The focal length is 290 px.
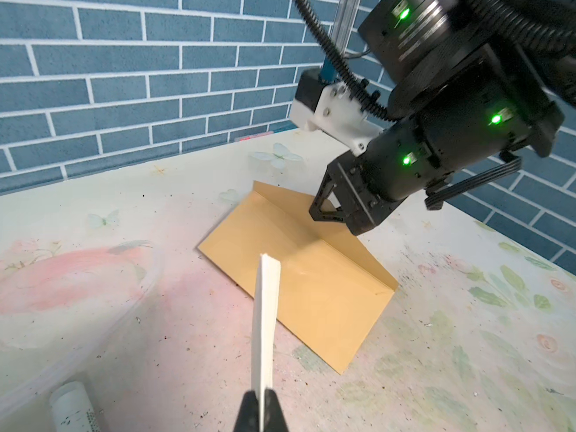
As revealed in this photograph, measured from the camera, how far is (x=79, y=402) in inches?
8.23

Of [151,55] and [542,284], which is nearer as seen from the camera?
[151,55]

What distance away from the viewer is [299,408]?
270 millimetres

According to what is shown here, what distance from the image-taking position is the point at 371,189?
0.278 meters

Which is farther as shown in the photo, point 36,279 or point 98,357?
point 36,279

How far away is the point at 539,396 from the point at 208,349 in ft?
1.214

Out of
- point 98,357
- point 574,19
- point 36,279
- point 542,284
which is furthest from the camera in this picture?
point 542,284

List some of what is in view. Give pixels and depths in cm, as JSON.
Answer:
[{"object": "counter", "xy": [439, 377], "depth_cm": 33.4}, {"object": "white tube", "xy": [75, 427], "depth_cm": 19.6}, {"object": "envelope", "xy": [326, 309], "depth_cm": 35.0}]

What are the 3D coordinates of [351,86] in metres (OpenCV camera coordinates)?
(0.049, -0.096, 0.249)

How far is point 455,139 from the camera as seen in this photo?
0.730 feet

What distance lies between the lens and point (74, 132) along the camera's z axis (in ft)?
1.460

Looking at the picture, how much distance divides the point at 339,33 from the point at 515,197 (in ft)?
1.672

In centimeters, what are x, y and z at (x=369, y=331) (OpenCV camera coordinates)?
(9.5, 12.9, 35.5)

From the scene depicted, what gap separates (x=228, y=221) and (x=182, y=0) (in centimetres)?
34.4

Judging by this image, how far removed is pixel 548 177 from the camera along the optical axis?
1.939ft

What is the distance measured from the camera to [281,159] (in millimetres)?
639

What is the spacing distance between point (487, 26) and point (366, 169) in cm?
11.7

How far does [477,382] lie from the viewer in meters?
0.341
